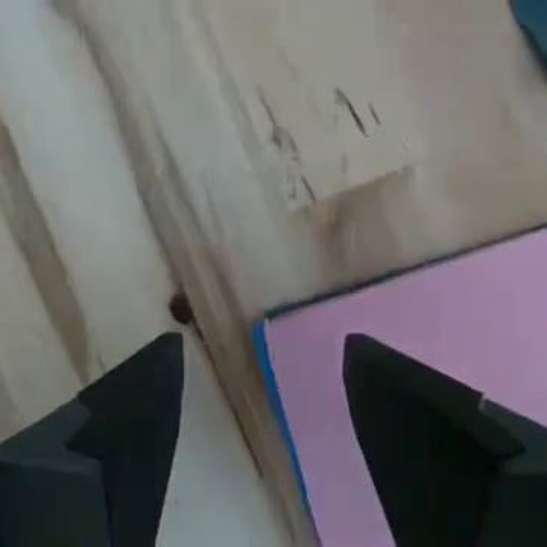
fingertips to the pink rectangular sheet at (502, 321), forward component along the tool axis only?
Estimated 2.7 cm.

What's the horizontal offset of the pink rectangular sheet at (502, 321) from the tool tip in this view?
Approximately 6.6 cm to the right.

